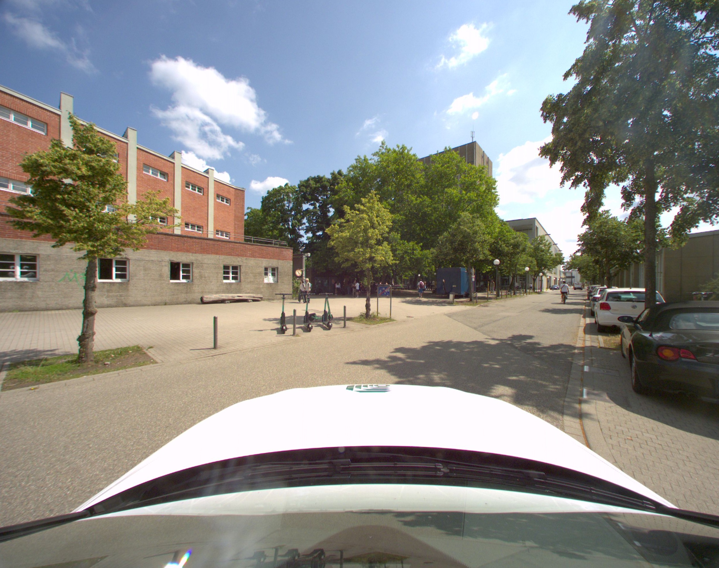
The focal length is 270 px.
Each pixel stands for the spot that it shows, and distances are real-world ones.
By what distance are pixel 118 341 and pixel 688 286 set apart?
97.2 feet

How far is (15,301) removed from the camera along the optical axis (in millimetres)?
11326

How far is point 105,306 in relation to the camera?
44.0 ft

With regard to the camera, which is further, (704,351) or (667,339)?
(667,339)

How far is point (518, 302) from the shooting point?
959 inches

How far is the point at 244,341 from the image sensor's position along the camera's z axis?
7467mm

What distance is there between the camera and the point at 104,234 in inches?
208

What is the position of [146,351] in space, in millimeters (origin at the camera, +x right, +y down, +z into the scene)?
(-5085, 1580, 6267)

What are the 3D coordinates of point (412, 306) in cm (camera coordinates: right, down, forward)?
(343, 168, 1928)

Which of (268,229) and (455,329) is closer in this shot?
(455,329)

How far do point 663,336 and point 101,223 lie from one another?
936cm

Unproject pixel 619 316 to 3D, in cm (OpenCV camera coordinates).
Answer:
(465, 62, 492)

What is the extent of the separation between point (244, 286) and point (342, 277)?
1860cm

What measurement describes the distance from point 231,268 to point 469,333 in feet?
52.4

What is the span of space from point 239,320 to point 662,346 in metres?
11.7

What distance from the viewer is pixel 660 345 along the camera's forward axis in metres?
3.39

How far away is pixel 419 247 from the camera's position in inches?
1228

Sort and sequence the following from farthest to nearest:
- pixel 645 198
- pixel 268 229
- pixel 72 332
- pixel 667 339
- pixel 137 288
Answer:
pixel 268 229 > pixel 137 288 > pixel 72 332 > pixel 645 198 > pixel 667 339

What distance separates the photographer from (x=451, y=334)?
877 cm

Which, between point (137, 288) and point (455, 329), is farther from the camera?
point (137, 288)

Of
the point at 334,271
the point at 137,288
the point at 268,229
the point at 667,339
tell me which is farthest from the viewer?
the point at 268,229

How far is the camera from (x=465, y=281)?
87.3ft

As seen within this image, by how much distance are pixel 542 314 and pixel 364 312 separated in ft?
31.1
